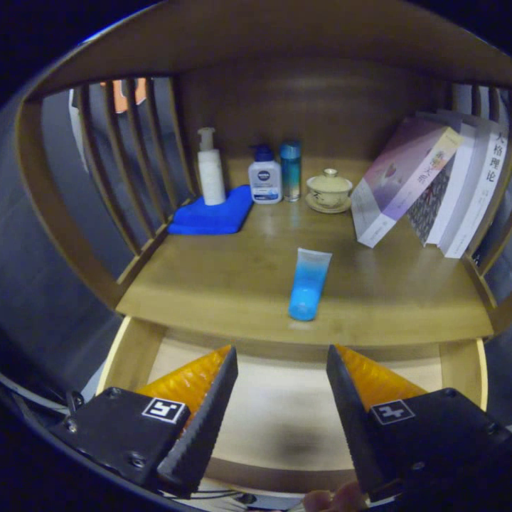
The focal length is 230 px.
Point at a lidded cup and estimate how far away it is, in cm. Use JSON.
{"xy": [330, 190], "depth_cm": 36.7}
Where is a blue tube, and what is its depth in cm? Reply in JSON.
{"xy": [308, 284], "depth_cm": 25.0}
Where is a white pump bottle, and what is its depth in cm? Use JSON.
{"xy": [211, 171], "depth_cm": 39.5}
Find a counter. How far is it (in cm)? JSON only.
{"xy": [225, 284], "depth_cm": 28.6}
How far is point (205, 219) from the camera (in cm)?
37.1
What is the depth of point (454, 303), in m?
0.24
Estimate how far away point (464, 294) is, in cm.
24.8
